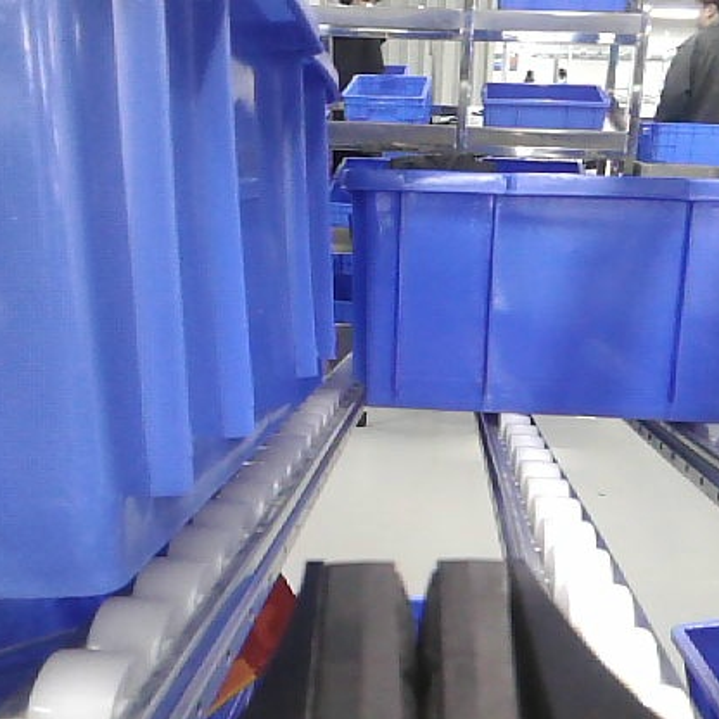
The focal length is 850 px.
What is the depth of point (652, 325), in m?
0.60
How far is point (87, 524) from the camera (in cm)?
22.9
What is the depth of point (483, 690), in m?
0.09
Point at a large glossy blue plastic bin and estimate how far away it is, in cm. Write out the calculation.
Position in the image: (502, 301)
Opposite edges: (585, 413), (595, 178)
Size in the image = sqrt((595 - 585)**2 + (413 - 178)**2) = 235 px
True size ~ 16.4 cm
Distance from the camera = focal length * true size / size in the image = 850 * 16.4 / 235 = 59.3 cm
